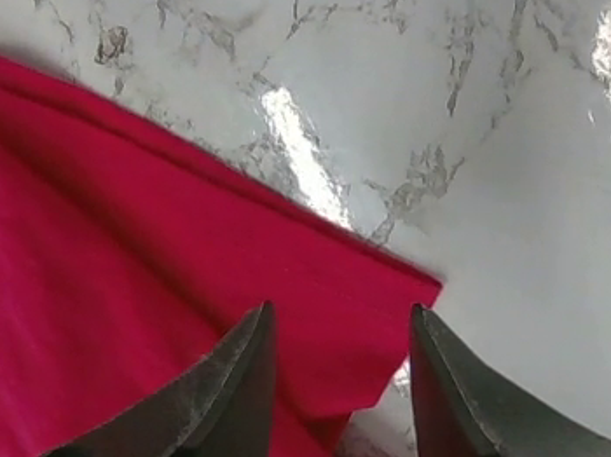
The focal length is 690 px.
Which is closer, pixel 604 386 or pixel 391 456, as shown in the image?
pixel 604 386

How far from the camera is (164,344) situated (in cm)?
20.5

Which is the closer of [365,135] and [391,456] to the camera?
[365,135]

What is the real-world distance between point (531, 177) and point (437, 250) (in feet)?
0.108

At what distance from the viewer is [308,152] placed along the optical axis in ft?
0.626

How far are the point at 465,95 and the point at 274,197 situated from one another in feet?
0.200

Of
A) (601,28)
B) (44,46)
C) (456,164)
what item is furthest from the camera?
(44,46)

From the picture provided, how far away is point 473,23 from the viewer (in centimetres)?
16.6

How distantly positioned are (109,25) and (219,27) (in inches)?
1.32

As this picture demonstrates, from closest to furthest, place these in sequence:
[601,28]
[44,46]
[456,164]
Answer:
1. [601,28]
2. [456,164]
3. [44,46]

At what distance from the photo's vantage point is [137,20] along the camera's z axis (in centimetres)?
19.3

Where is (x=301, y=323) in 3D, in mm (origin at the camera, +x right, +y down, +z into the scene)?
(-1, 28, 203)

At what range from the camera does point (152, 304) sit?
20.5 cm

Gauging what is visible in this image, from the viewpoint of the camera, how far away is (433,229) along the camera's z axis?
187mm

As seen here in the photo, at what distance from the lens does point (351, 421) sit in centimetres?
21.8

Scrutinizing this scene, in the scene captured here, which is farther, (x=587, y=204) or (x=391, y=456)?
(x=391, y=456)

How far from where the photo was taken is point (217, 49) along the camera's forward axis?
189 millimetres

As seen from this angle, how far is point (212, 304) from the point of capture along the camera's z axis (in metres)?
0.210

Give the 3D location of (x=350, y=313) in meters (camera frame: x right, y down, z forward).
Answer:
(0.013, 0.025, 0.198)

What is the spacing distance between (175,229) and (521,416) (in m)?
0.138

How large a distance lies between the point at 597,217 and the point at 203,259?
0.112m

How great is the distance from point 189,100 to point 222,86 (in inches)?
0.45

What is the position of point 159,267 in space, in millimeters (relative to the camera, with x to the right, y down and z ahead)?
(-44, 12, 210)
